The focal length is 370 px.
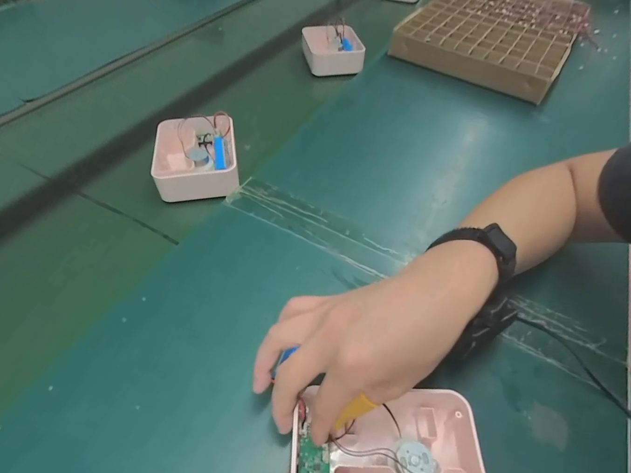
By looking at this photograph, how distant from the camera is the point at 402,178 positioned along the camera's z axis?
1.566 feet

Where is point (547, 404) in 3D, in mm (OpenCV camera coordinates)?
(198, 144, 319)

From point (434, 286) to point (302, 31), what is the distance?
63.6 cm

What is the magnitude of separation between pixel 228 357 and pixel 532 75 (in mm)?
609

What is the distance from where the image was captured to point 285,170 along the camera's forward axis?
0.501 meters

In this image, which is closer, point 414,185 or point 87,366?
point 87,366

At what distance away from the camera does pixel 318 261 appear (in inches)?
15.77

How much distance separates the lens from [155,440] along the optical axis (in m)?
0.284

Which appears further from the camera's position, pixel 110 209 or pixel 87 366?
pixel 110 209

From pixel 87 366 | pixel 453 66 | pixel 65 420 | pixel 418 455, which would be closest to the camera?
pixel 418 455

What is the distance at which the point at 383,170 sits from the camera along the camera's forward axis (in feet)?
1.629

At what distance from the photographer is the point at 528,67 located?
23.59 inches

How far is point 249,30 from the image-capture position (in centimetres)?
124.3

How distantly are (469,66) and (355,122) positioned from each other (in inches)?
9.06

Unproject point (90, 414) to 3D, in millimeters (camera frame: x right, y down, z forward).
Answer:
(-175, 138, 290)

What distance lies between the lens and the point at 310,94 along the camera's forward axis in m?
0.628

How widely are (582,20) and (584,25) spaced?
1.8 cm

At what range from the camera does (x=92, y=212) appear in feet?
1.493

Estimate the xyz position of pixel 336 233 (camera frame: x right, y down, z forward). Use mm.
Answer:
(24, -3, 423)

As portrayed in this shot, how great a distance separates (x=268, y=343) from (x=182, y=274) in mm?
161

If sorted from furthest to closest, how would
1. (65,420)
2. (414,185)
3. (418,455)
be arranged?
(414,185) → (65,420) → (418,455)

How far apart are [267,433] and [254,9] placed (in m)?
1.227

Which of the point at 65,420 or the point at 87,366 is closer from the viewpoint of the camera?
the point at 65,420
